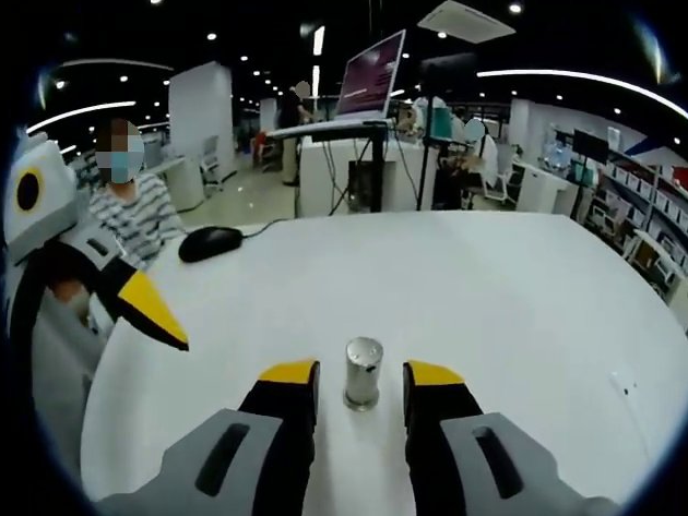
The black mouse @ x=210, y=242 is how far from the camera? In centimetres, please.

About 30.1 cm

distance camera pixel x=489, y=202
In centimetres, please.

About 255.9 cm

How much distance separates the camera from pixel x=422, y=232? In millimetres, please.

About 365 mm

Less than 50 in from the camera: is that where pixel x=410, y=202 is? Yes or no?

No

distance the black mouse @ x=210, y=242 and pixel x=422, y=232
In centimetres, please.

About 33.4 cm

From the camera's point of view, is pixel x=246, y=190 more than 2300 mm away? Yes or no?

Yes

